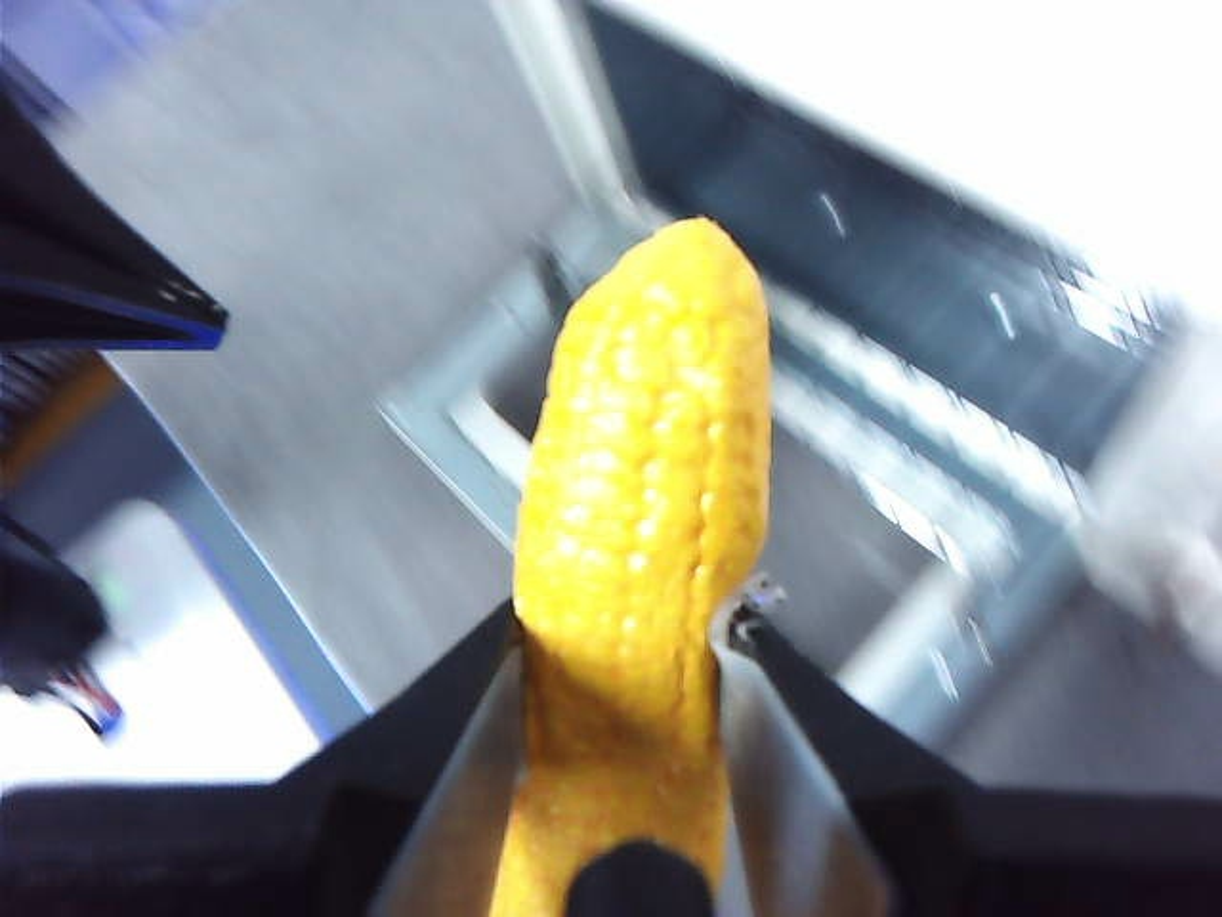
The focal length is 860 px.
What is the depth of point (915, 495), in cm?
40.6
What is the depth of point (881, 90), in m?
0.251
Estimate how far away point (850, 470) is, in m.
0.418
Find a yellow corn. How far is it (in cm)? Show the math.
Location: (648, 497)
Endpoints: (604, 852), (678, 222)
Apparent size = √((678 - 604)² + (852 - 222)²) = 634 px
Physical size ≈ 8.6 cm
Distance from the camera = focal length × physical size / apparent size = 860 × 8.6 / 634 = 11.7 cm
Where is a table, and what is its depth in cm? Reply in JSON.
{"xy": [289, 346], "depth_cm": 53.3}
